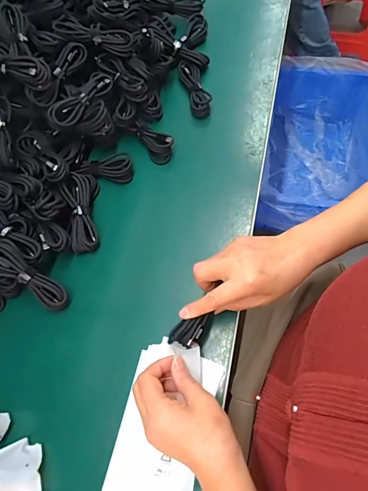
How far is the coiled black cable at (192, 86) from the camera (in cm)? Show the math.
Edges: (187, 61), (202, 119)
Physical size ~ 9.8 cm
Apparent size = sqrt((202 - 187)**2 + (119 - 61)**2) = 60 px
Focal length ~ 330 px
Distance = focal length * physical size / apparent size = 330 * 9.8 / 60 = 53.9 cm
